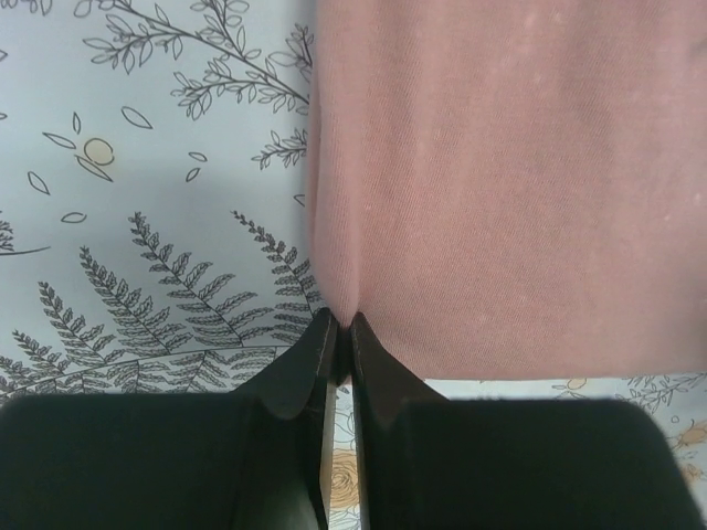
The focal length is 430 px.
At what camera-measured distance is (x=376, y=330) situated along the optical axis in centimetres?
14.4

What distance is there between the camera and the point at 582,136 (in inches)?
4.92

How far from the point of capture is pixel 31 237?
4.87 inches

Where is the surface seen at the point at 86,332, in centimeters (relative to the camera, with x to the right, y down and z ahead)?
(-8.4, 2.1, 14.0)

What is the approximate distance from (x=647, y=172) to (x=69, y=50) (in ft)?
0.545

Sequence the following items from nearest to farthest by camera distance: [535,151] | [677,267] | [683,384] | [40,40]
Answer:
[40,40] < [535,151] < [677,267] < [683,384]

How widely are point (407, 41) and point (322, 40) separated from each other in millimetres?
21

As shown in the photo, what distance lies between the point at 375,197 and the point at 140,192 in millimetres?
67

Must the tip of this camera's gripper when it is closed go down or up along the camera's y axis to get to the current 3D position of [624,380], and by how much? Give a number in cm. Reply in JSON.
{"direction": "down", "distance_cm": 3.1}

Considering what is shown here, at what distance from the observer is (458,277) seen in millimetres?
138

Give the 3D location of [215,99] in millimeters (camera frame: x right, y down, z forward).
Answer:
(-34, -45, 115)

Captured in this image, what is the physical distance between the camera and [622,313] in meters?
0.155

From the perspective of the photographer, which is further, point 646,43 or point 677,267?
point 677,267

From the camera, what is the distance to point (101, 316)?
138mm

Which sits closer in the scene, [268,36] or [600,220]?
[268,36]

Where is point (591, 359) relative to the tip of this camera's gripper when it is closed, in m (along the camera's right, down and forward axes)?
(0.095, 0.016, 0.013)

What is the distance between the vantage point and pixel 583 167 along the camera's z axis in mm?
129

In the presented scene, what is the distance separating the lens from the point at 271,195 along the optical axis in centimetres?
12.9

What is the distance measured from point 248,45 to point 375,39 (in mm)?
33

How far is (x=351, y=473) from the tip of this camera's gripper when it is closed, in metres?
0.083

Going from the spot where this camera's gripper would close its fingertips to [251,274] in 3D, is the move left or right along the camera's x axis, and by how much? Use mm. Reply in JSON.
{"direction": "left", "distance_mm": 29}

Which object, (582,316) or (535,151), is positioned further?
(582,316)

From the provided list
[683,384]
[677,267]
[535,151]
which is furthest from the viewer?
[683,384]

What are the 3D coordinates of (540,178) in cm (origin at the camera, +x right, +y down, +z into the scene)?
(5.9, -2.7, 12.9)

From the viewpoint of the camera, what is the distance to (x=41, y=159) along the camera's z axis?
11.5 cm

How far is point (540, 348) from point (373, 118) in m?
0.101

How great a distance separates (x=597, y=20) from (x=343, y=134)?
0.074 metres
